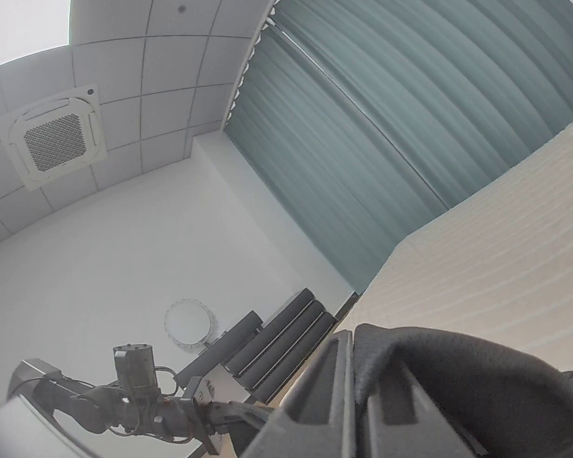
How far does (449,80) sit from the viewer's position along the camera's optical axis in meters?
1.216

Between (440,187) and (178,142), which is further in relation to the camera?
(178,142)

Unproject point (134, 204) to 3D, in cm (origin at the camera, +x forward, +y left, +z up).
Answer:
(288.0, 192.2, 26.8)

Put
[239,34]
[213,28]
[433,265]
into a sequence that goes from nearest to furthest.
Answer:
[433,265]
[213,28]
[239,34]

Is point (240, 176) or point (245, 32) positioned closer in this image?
point (245, 32)

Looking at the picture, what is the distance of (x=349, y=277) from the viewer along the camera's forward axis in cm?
291.7

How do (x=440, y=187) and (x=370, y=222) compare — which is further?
(x=370, y=222)

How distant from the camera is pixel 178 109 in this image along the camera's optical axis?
2.532m

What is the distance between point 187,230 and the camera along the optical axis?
2.982 metres

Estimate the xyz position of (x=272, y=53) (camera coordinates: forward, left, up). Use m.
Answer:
(2.171, 0.235, 1.794)

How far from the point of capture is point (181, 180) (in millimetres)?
3222

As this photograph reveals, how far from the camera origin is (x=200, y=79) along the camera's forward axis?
7.674 ft

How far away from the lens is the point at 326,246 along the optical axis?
293.0cm

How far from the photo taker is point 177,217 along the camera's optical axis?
3005 millimetres

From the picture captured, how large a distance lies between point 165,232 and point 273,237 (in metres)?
1.310

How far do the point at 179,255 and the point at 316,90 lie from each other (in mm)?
2330

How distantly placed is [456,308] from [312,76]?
7.187ft

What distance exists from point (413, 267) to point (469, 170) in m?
0.993

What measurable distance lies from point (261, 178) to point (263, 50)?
5.111 ft

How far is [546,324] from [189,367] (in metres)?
2.460

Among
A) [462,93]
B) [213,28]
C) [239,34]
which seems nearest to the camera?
[462,93]

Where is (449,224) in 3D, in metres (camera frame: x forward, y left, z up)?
(1.161, -0.915, 0.010)

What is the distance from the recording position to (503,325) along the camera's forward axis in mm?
369
